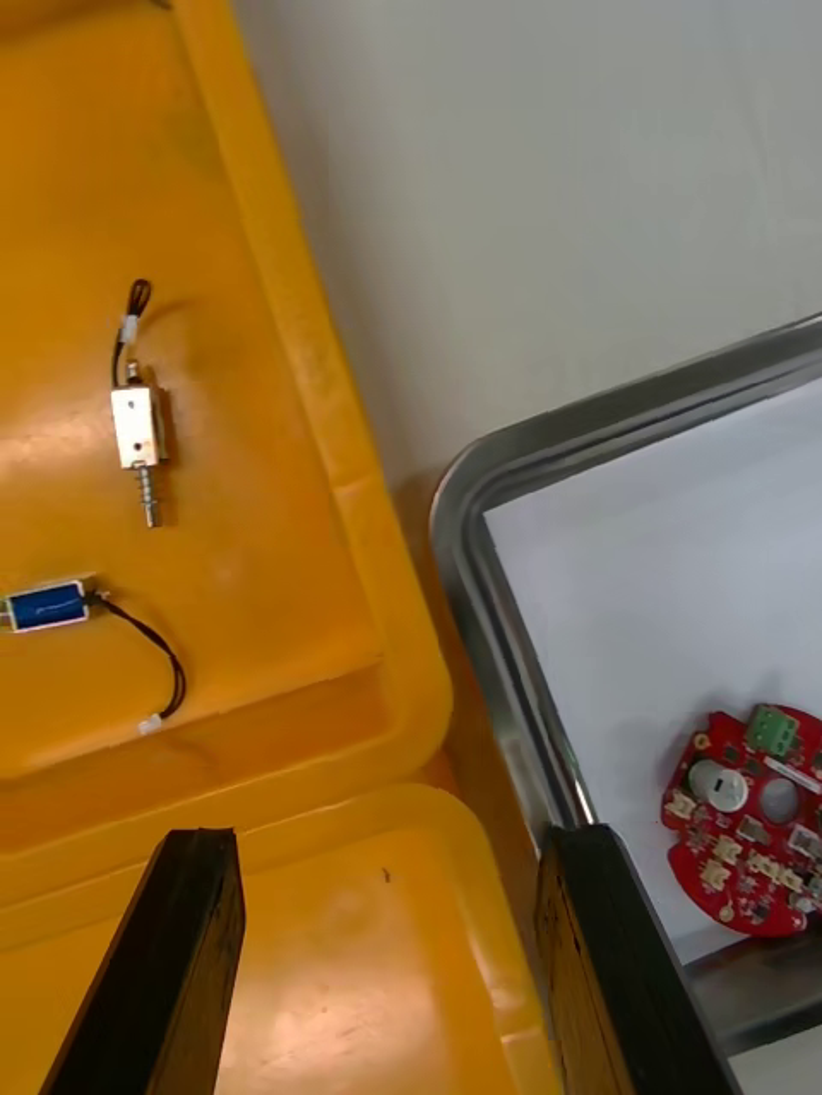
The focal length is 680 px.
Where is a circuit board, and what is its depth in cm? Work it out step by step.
Pixel: (740, 846)
Edges: (741, 722), (741, 931)
Size in pixels = 931 - 722 = 209 px
Real size ≈ 8.3 cm
Depth = focal length * real size / size in pixels = 680 * 8.3 / 209 = 27.0 cm
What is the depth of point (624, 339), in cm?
26.5
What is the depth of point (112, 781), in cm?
24.3
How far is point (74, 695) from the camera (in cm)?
26.8
